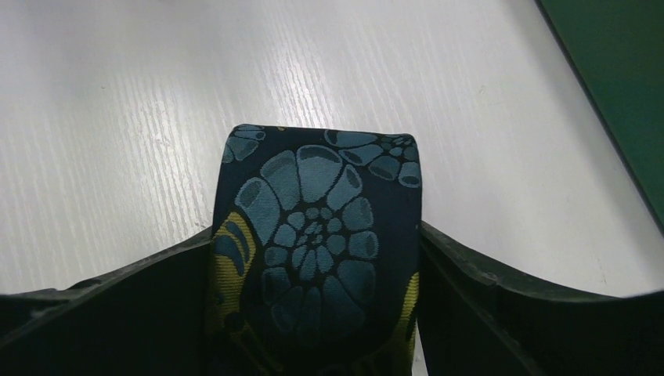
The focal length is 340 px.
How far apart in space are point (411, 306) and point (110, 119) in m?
0.156

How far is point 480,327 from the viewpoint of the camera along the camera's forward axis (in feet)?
0.219

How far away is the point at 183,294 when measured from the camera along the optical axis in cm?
7.6

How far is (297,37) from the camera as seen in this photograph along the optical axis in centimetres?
16.8

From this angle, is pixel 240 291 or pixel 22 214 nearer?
pixel 240 291

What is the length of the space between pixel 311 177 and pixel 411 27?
11.9 centimetres

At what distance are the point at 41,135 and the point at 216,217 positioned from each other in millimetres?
121

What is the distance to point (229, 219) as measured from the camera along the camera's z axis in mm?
96

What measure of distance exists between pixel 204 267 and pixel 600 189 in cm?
20.0

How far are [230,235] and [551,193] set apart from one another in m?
0.166

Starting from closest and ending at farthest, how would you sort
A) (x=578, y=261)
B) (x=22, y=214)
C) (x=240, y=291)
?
(x=240, y=291) < (x=22, y=214) < (x=578, y=261)

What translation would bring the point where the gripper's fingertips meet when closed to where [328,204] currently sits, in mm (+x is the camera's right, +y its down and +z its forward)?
(2, -13, -52)

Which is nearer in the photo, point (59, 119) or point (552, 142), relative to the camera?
point (59, 119)

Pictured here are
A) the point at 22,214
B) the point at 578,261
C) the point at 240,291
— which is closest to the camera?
the point at 240,291

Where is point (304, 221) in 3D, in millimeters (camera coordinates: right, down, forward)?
(-7, 10, 96)

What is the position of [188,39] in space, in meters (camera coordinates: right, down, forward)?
(-0.069, -0.071, 0.163)

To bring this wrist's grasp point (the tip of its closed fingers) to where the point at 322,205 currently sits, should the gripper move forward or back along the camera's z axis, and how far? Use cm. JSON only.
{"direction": "back", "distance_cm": 5.2}

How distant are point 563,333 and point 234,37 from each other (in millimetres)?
170

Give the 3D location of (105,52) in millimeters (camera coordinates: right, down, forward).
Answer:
(-107, -64, 159)

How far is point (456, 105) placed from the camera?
0.174 m

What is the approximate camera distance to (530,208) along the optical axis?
0.174 m

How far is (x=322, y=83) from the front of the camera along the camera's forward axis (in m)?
0.168

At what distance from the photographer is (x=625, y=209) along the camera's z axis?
7.05 inches

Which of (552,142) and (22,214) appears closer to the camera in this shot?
(22,214)

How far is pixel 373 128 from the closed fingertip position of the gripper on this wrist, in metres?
0.057

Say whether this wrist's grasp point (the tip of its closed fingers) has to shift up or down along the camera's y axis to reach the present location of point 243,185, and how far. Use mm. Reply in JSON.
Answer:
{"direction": "up", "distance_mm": 19}

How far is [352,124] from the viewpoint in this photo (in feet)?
0.552
